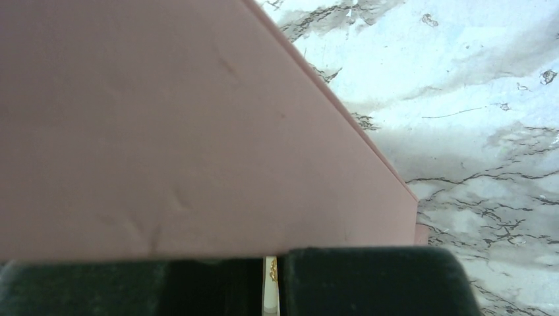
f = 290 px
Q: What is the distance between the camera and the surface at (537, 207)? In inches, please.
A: 6.7 inches
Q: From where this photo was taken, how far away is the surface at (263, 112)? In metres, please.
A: 0.074 metres
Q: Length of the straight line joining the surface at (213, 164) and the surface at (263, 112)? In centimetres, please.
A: 2.0 centimetres
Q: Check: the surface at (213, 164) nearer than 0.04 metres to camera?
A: no
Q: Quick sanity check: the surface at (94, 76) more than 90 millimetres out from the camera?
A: no
